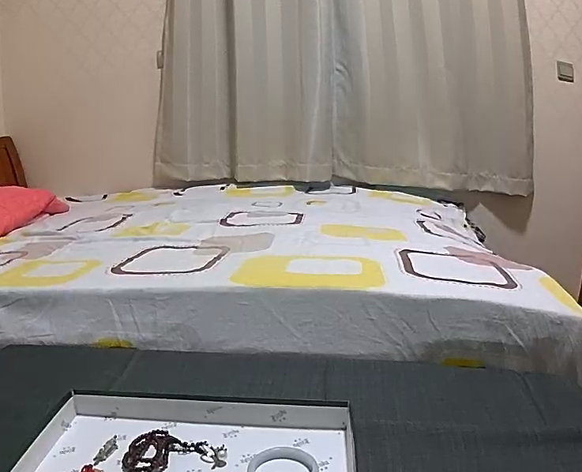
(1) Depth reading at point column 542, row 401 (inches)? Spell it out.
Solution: twenty-two inches
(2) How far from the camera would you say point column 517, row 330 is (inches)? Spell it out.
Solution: twenty-seven inches
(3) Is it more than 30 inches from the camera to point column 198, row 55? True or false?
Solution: true
